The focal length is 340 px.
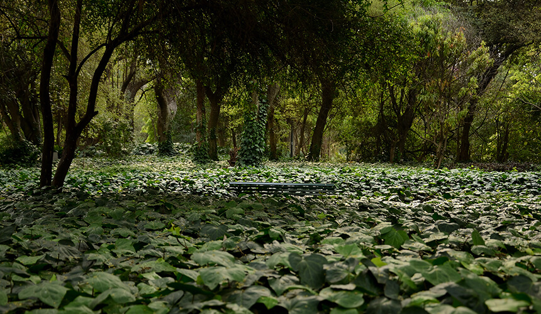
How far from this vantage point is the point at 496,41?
18.3m

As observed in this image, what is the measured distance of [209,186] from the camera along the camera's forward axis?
308 inches

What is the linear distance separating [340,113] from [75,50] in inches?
794

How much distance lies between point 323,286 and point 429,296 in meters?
0.50

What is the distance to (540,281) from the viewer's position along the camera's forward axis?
1.65m

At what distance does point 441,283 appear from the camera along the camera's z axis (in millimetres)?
1613

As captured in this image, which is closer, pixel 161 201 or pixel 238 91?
pixel 161 201

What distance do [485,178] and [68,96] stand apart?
52.9 feet

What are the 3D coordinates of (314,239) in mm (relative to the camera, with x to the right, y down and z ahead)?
(347, 656, 2723)

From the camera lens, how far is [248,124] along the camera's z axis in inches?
534

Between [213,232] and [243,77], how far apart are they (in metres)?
5.48

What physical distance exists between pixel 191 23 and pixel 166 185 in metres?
3.60

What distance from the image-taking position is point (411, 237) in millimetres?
2760

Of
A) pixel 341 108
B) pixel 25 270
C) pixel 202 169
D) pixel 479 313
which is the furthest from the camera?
pixel 341 108

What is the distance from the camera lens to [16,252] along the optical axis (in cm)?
245

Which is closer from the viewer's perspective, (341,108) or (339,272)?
(339,272)

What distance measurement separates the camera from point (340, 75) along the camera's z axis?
7027 millimetres

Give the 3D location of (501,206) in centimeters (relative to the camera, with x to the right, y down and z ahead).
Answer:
(340, 74, 504)

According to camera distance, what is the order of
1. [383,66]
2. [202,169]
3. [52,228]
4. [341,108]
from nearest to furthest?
[52,228], [383,66], [202,169], [341,108]

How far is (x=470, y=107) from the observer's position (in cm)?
1844

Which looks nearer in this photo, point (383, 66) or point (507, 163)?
point (383, 66)

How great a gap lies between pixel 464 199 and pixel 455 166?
39.4 ft

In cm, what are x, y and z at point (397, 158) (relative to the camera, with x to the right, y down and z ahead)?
(771, 10, 2088)
